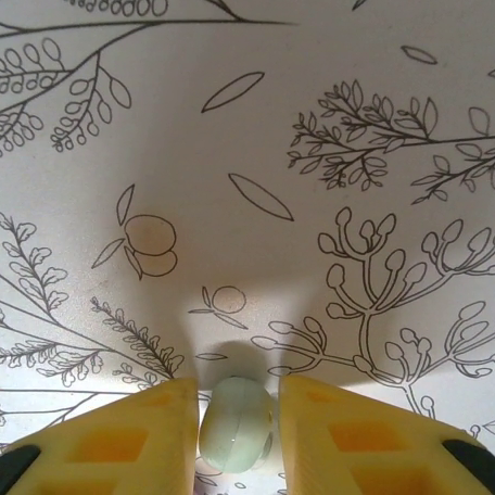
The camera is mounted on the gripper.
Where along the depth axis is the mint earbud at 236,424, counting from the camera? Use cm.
8.6 cm

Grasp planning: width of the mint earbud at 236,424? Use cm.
1.5 cm

